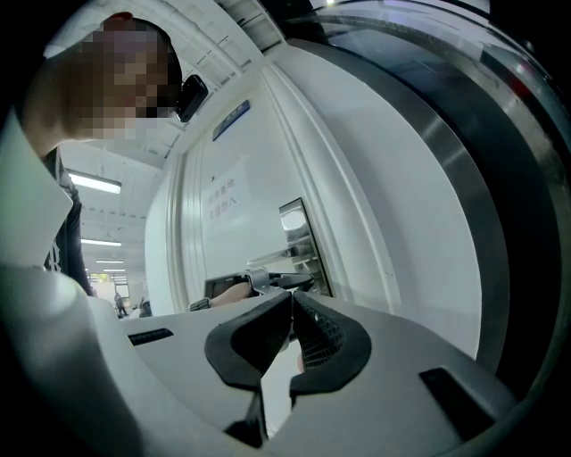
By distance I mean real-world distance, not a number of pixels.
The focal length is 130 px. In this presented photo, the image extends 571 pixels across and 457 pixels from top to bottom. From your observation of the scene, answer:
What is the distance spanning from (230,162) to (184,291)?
2.323ft

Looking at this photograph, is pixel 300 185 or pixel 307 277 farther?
pixel 300 185

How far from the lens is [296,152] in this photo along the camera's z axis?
331mm

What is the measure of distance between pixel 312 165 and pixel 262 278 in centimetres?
25.7

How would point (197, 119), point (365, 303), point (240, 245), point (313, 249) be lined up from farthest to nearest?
point (197, 119) → point (240, 245) → point (313, 249) → point (365, 303)

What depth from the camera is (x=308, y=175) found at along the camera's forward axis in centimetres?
30.2

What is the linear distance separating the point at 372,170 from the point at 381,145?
0.225 ft

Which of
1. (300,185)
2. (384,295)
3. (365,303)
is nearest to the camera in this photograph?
(384,295)

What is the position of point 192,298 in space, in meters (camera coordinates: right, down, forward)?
(-0.480, 0.369, 0.555)

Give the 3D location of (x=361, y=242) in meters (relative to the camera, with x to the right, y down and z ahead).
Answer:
(0.130, 0.028, 0.215)

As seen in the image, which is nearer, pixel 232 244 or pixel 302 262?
pixel 302 262

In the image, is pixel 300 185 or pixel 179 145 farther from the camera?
pixel 179 145

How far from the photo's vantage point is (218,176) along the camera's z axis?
1.826 ft

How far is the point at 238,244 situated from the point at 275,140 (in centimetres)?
37.2

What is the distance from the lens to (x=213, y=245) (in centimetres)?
50.0

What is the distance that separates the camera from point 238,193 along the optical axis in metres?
0.466

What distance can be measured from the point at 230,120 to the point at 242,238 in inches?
25.95

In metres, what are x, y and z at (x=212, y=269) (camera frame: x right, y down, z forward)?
(-0.295, 0.172, 0.487)

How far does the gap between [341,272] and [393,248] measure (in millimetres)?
105

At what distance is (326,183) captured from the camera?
0.265 metres

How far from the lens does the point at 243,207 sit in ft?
1.454

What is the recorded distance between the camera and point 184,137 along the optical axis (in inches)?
39.96

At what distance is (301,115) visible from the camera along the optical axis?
321 millimetres
